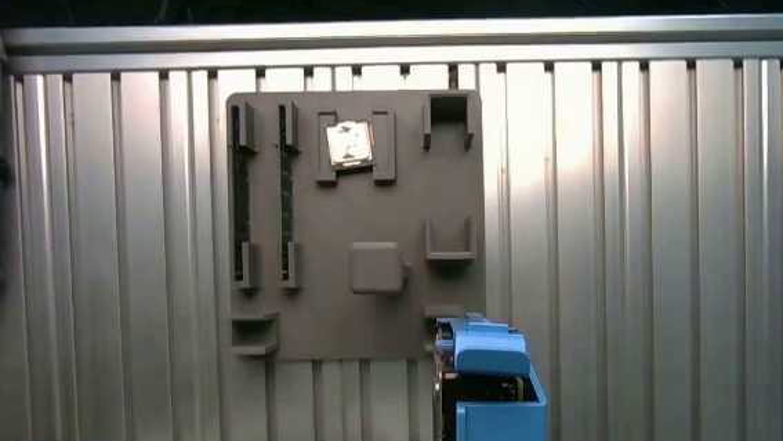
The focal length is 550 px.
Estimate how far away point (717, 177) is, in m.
0.46
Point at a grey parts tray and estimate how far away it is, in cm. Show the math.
Position in the image: (356, 212)
Endpoints: (354, 93), (357, 358)
Size in pixels = √((357 - 354)² + (358 - 93)²) = 265 px
True size ≈ 21.5 cm
Distance from the camera = focal length × true size / size in pixels = 550 × 21.5 / 265 = 44.6 cm
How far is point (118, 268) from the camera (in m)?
0.45
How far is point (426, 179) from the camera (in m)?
0.44
